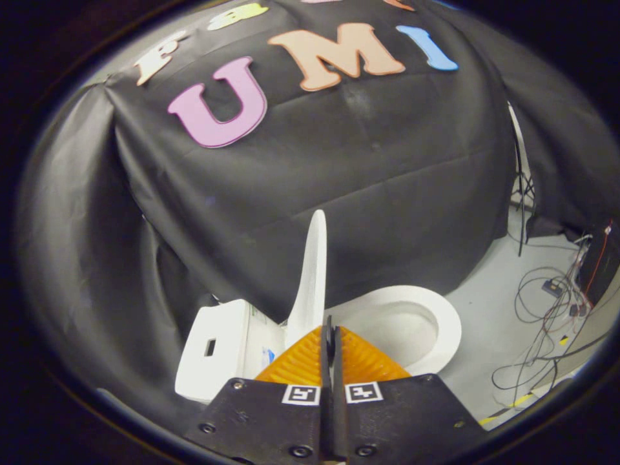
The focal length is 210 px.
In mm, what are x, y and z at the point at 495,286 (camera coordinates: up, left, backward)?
(-226, -664, -503)

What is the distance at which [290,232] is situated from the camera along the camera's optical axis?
61.9 cm

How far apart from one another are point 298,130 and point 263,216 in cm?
29.3

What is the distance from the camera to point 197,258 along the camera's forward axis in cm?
60.4

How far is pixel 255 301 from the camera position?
2.305ft

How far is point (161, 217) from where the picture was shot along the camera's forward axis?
21.53 inches

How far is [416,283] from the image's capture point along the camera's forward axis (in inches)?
27.86

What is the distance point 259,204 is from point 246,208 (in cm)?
4.3

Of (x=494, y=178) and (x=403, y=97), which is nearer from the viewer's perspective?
(x=403, y=97)

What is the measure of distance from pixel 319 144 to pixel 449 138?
1.308ft

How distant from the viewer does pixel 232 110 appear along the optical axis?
18.02 inches

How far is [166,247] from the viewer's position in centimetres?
54.7

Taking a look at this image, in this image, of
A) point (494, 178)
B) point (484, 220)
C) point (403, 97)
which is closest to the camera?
point (403, 97)

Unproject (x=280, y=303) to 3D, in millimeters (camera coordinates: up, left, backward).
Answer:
(-299, 115, -731)

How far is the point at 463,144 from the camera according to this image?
0.460 meters

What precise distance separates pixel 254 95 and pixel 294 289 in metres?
0.715

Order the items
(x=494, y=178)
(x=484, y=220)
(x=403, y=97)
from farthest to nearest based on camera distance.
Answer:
(x=484, y=220) > (x=494, y=178) > (x=403, y=97)

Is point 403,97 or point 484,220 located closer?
point 403,97

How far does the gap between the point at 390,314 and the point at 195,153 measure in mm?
778

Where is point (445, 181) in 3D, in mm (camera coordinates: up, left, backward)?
(185, -414, -525)

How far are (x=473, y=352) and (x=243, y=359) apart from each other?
2.015ft

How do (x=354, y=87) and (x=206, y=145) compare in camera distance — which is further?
(x=206, y=145)

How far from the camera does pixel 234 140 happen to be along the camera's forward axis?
50.1 centimetres
